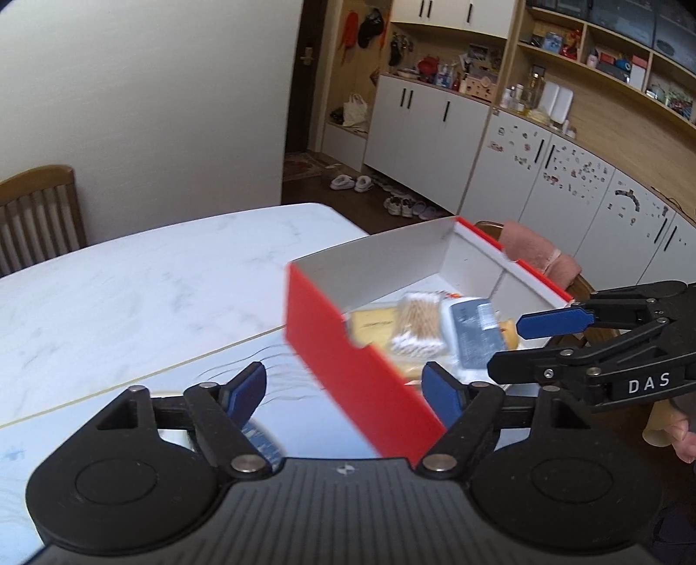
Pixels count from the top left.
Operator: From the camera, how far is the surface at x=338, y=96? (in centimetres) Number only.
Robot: 270.4
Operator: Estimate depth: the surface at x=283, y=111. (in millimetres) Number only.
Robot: 1168
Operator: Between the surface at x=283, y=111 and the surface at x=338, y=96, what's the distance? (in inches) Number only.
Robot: 74.9
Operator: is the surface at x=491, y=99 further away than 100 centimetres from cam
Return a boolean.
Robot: true
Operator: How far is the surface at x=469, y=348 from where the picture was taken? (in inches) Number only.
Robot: 12.5
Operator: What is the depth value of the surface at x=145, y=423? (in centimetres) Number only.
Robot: 6.6
